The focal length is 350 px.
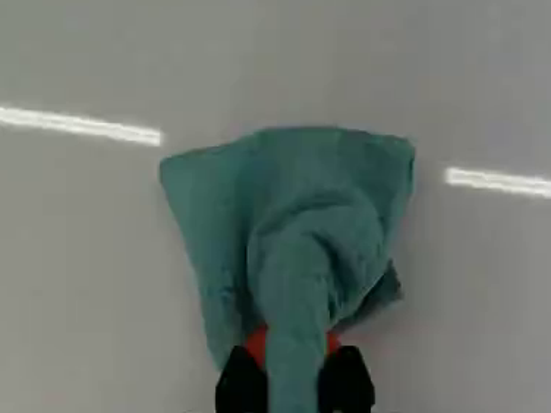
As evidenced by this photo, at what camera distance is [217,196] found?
18.5 centimetres

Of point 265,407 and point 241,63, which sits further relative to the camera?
point 241,63

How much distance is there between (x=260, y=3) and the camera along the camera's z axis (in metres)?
0.257

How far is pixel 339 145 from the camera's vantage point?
18.6 cm

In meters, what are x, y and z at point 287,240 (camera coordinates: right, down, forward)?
(0.005, 0.014, 0.143)

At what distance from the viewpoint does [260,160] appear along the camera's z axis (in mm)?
188

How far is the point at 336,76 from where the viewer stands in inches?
9.44

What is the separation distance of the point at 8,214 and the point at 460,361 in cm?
29.6

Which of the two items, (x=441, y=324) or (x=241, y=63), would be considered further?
(x=241, y=63)

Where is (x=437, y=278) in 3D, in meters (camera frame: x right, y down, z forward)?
(0.097, 0.043, 0.201)

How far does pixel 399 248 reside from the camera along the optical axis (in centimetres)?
20.8

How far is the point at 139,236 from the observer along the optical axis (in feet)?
0.726

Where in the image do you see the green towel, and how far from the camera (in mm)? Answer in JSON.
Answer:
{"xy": [314, 204], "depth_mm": 159}

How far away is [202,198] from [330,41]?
137mm

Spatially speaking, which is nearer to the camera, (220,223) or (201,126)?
(220,223)

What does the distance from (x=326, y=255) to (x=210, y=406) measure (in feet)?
0.408

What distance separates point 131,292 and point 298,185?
12.5cm

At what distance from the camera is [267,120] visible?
0.235m
